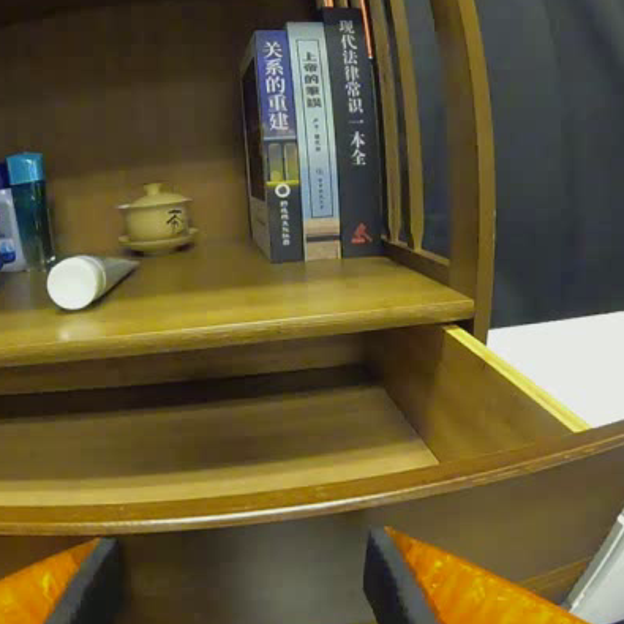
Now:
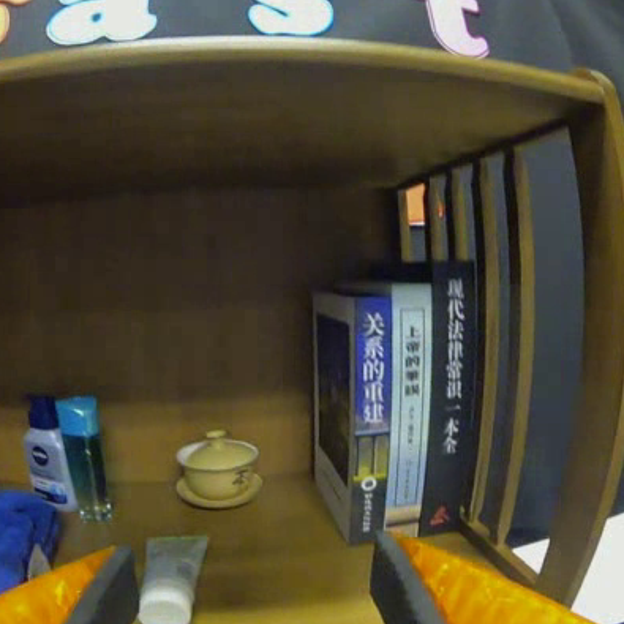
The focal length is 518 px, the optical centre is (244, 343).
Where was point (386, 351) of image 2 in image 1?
[285, 70]
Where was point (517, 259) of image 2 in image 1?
[389, 3]
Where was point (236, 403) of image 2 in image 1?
[174, 168]
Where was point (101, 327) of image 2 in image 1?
[53, 116]
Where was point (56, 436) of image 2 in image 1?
[6, 193]
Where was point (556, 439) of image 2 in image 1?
[517, 264]
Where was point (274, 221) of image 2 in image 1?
[204, 20]
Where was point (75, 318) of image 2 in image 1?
[30, 111]
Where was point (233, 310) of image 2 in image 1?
[169, 92]
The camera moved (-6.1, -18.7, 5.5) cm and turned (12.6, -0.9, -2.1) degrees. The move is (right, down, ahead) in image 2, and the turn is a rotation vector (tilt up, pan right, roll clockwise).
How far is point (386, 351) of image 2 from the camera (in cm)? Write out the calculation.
Match in image 1: (285, 70)
Lens distortion: too large to triangulate
Depth by eye ≈ 39.9 cm
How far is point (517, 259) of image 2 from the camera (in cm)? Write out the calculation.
Match in image 1: (389, 3)
Lens distortion: too large to triangulate
Depth by eye ≈ 33.2 cm
